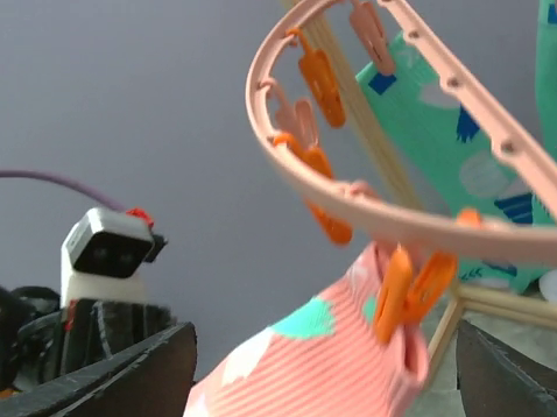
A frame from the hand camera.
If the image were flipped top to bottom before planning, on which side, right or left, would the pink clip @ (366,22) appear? right
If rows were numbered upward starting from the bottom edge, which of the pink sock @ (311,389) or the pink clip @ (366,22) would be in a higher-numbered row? the pink clip
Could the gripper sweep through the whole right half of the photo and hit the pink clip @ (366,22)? yes
